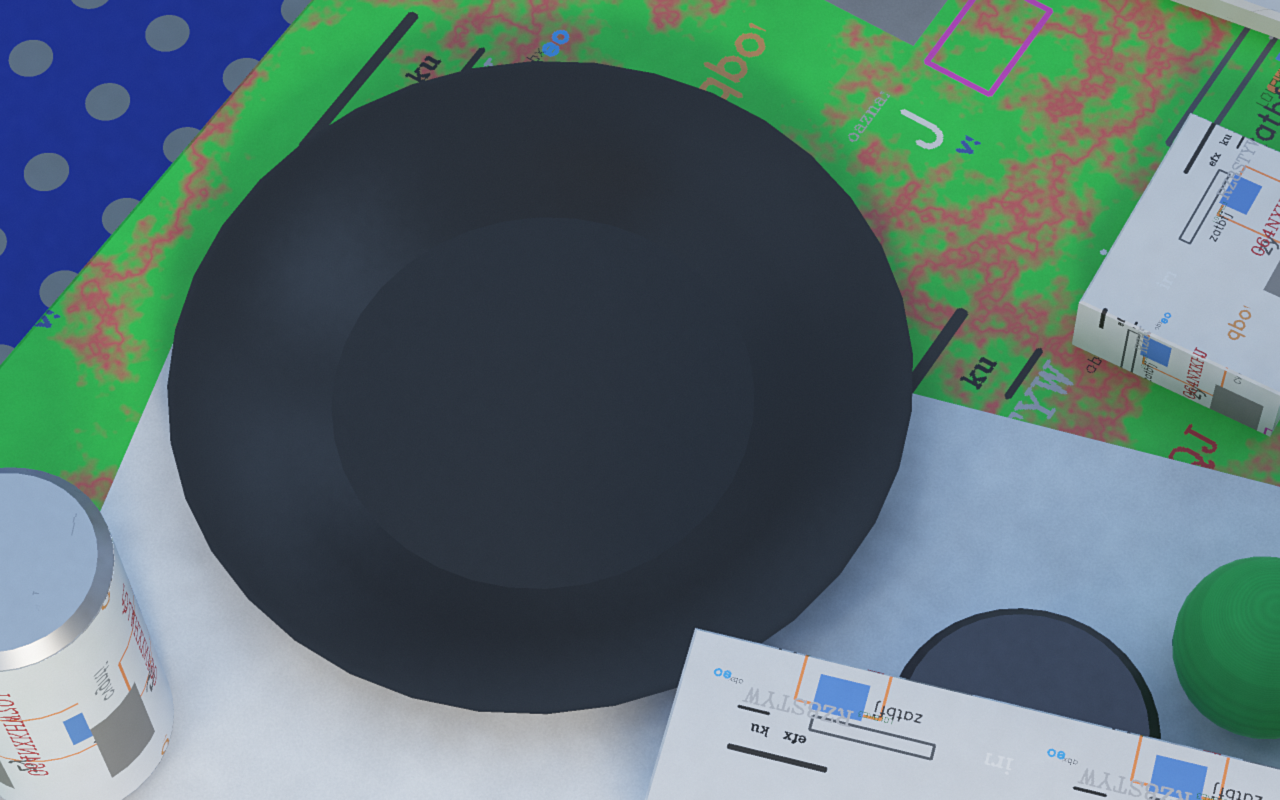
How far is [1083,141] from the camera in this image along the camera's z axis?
1.159 metres

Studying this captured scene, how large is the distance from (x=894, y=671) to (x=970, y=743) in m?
0.172

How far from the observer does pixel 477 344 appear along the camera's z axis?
112.2 cm

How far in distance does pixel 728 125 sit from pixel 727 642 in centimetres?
28.4

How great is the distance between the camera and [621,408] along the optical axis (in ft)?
3.637

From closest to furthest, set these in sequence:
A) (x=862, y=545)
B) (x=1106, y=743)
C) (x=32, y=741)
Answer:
(x=1106, y=743) < (x=32, y=741) < (x=862, y=545)

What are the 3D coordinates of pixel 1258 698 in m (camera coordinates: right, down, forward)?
(0.190, 0.092, 1.008)

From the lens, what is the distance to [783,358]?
43.77 inches

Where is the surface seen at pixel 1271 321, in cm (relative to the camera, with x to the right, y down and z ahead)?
(20.9, -2.6, 108.8)

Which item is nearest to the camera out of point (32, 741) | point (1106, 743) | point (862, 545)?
point (1106, 743)

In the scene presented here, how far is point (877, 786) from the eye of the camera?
0.887 metres

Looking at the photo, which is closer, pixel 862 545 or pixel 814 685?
pixel 814 685

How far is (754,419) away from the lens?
110.5cm

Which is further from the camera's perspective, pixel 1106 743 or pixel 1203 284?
pixel 1203 284

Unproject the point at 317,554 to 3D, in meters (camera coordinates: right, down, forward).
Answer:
(-0.106, 0.051, 1.076)

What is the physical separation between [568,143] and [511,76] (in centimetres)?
3.1

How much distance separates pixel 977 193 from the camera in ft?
3.774

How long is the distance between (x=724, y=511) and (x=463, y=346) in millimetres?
110

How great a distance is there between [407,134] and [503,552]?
16.0 cm

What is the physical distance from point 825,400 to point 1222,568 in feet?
0.486

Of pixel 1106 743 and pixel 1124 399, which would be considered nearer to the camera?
pixel 1106 743

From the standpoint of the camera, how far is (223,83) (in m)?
1.934

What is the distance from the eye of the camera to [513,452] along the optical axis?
1.102m
